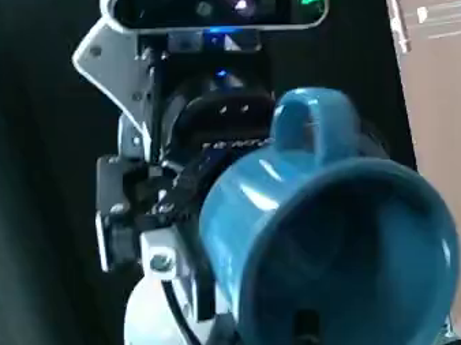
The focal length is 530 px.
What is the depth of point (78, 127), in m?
1.266
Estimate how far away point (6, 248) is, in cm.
125.3
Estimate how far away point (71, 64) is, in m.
1.250
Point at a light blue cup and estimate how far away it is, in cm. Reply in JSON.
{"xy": [338, 233], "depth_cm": 19.4}
